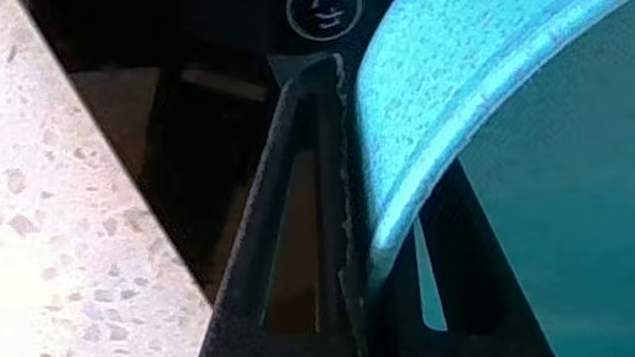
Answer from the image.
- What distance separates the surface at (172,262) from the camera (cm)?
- 16.1 centimetres
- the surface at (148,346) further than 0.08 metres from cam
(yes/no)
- yes
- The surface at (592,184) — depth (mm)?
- 163 millimetres
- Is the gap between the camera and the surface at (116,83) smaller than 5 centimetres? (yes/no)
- no
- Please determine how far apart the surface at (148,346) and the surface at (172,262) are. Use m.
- 0.024 metres
